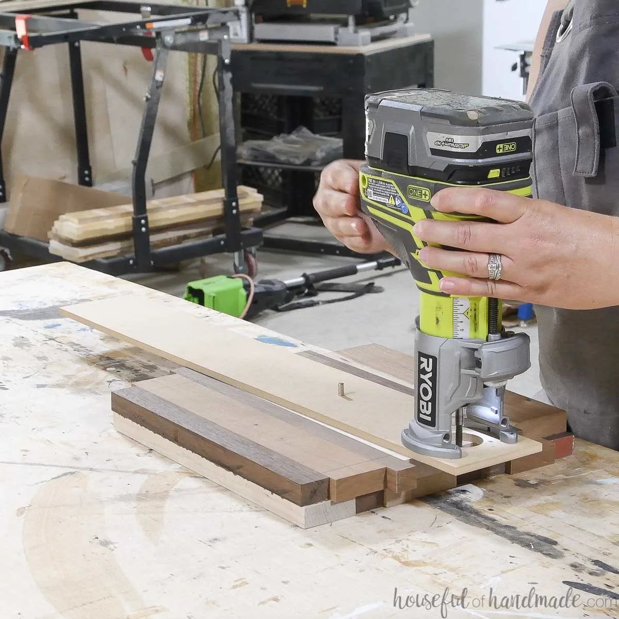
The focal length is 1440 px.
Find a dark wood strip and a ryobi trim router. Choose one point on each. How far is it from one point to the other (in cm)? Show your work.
Dark wood strip: pixel (384, 460), depth ≈ 103.8 cm
Ryobi trim router: pixel (402, 200), depth ≈ 99.7 cm
Offset across the image ≈ 18.4 cm
Depth offset = 103.8 − 99.7 = 4.1 cm
Total distance = √(offset across the image² + depth offset²) = √(18.4² + 4.1²) = 18.9 cm
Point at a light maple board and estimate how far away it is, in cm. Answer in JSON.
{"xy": [279, 377], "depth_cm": 120.1}
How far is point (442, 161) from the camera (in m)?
0.959
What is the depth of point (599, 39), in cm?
116.5
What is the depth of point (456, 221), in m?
0.972
